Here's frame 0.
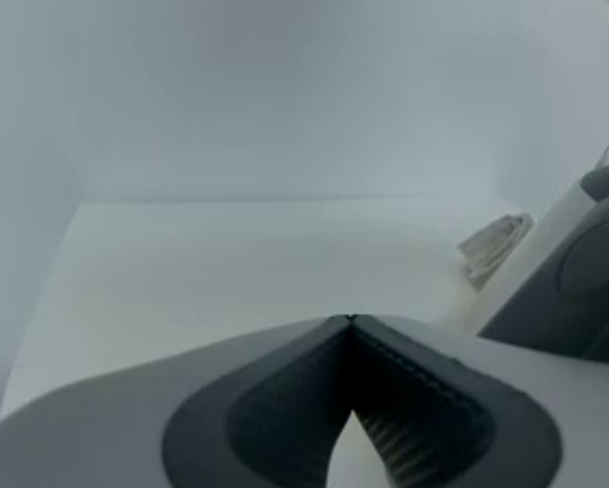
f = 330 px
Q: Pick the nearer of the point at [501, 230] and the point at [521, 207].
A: the point at [501, 230]
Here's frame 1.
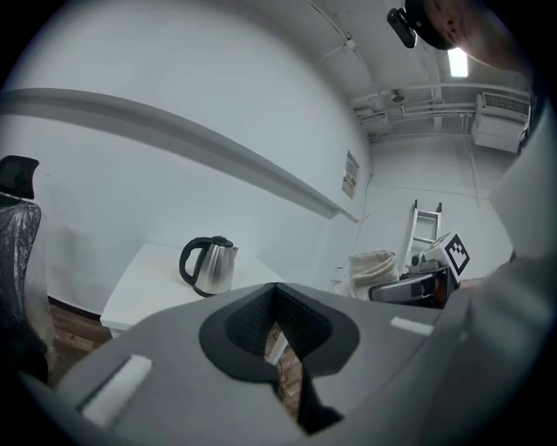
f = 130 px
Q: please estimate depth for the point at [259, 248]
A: 107cm
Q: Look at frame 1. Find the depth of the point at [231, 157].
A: 79cm
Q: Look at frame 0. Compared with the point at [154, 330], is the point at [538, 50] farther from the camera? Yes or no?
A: yes
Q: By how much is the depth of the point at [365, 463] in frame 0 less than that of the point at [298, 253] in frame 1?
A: 115cm
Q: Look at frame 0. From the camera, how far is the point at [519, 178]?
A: 68cm
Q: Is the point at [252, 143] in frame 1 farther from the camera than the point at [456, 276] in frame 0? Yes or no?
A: yes
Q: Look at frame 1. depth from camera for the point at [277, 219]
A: 111cm
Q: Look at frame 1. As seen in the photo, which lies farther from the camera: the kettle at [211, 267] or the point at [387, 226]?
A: the point at [387, 226]
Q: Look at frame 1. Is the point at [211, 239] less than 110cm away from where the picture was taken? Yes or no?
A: yes
